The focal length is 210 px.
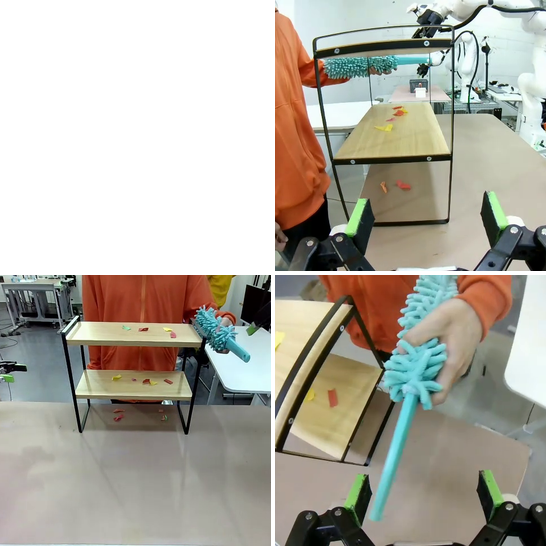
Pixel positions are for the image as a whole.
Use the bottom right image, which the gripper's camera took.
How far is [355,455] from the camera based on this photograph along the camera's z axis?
0.545 meters

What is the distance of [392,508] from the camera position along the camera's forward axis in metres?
0.485

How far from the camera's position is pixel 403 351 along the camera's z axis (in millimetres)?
195

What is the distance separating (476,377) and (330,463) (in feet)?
3.610

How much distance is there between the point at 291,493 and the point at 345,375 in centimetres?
43.5

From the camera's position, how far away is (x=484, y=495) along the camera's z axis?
0.115 m

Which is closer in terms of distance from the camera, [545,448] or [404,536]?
[404,536]

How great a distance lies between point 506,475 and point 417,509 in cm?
23.4

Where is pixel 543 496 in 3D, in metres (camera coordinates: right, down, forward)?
(0.857, 0.540, 1.047)

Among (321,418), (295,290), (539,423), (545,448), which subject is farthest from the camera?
(295,290)

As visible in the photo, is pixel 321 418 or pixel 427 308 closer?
pixel 427 308

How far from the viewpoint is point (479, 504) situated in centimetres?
44.6

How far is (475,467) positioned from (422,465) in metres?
0.131

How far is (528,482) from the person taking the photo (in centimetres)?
109.5

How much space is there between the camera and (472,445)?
0.491m

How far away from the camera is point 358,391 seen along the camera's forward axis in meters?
0.411

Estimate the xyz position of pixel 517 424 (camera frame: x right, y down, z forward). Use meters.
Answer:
(0.680, 0.084, 1.190)
